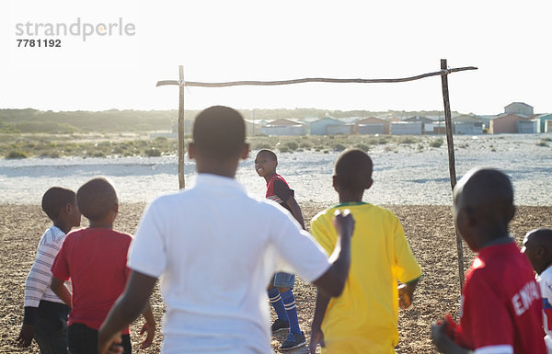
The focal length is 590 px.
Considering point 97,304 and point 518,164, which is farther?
point 518,164

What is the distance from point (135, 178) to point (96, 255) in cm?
2424

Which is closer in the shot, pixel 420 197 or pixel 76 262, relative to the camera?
pixel 76 262

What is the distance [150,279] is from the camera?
2.20m

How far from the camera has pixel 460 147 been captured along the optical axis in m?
42.7

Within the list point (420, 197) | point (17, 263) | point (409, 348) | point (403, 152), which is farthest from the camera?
point (403, 152)

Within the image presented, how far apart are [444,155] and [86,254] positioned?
32.9 m

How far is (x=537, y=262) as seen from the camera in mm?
3895

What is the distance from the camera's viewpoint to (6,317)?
693 cm

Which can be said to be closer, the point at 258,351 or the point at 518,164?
the point at 258,351

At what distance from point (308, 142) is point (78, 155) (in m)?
19.8

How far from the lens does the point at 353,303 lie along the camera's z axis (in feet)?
10.4

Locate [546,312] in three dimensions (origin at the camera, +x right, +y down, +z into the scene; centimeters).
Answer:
(166, 83, 358)

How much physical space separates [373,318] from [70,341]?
1692 millimetres

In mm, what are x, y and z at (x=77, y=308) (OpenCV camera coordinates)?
(-1091, 724, 3219)

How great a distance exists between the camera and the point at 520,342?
212cm

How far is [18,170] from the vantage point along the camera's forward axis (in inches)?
1286

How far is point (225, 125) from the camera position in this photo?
234cm

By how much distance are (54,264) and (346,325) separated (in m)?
1.68

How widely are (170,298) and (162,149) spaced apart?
4611 cm

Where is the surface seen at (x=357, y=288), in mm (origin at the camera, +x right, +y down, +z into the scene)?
(439, 600, 3152)

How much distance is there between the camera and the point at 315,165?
3136 cm

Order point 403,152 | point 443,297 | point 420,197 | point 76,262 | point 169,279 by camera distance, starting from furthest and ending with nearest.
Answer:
1. point 403,152
2. point 420,197
3. point 443,297
4. point 76,262
5. point 169,279
